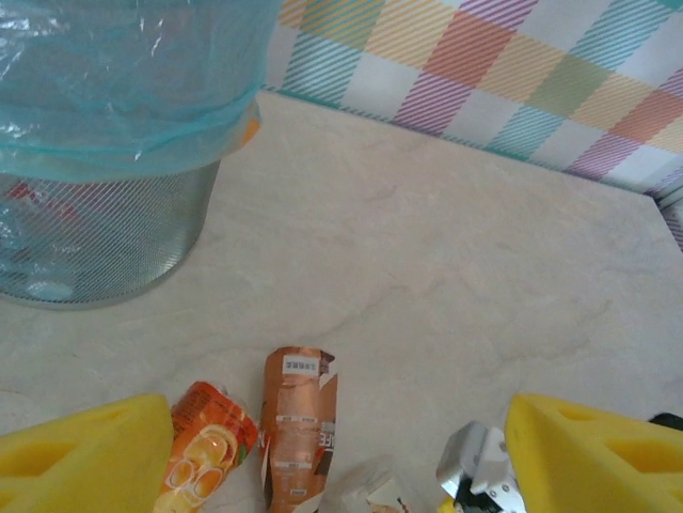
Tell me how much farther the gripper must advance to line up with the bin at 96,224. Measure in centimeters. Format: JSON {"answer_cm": 15.9}
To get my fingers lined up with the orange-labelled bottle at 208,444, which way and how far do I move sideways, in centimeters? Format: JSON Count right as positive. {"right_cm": -8.3}
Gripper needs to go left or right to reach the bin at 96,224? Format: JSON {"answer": "left"}
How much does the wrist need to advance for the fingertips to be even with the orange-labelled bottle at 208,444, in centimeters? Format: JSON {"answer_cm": 12.3}
